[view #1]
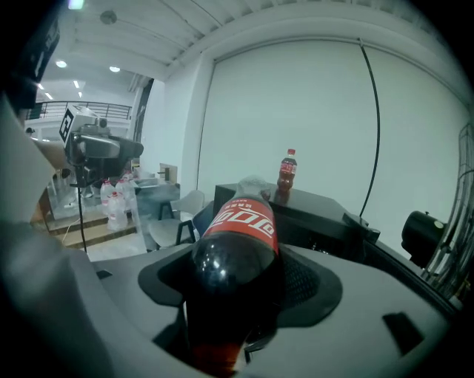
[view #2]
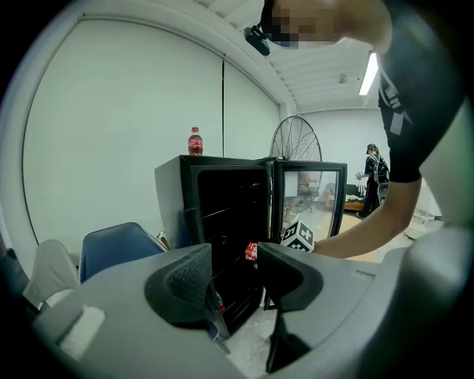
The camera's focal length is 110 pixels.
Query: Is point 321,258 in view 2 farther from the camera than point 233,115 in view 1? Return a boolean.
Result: false
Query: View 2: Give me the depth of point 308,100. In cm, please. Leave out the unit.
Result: 215.8
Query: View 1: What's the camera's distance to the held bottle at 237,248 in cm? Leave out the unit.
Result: 6.8
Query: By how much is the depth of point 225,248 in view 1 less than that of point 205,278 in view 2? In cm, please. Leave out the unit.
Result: 2.7
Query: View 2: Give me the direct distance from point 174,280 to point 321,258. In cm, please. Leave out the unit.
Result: 10.7
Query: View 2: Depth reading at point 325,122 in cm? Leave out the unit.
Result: 227.0
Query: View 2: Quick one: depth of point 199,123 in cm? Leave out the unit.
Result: 90.6
